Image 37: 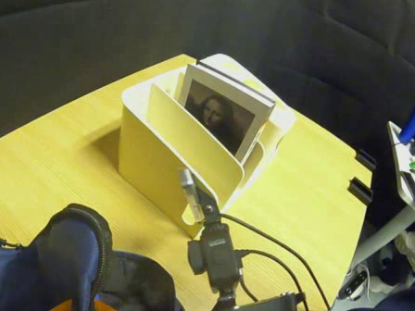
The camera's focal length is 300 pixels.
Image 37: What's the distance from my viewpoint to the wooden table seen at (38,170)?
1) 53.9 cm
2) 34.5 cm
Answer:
1
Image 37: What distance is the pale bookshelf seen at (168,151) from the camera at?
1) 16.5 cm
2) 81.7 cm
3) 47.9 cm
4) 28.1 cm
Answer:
3
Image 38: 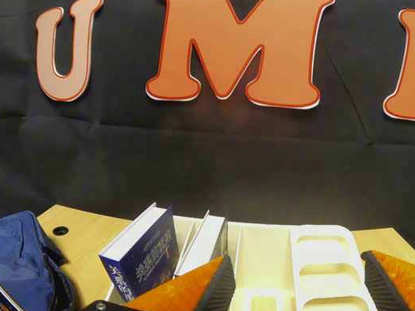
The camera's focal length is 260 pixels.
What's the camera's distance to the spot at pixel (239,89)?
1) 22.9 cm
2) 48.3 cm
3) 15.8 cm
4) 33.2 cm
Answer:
2
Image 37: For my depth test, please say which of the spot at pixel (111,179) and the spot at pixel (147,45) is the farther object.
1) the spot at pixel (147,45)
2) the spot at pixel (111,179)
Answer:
1
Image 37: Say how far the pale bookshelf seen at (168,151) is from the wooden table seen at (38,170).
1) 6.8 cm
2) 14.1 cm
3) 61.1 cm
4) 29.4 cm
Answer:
4
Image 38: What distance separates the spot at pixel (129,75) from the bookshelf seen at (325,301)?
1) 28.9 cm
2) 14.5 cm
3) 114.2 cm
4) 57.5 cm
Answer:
4
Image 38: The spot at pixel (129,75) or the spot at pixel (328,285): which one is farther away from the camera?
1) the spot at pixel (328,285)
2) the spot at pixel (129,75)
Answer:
2
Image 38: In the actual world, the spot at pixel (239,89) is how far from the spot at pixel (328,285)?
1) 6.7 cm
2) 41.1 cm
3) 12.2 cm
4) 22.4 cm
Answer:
2
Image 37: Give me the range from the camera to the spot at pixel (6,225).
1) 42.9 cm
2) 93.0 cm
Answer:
1
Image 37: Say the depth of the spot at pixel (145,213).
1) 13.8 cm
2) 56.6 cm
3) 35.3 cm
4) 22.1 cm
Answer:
2
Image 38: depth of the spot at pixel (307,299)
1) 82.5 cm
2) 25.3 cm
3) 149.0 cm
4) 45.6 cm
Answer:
2
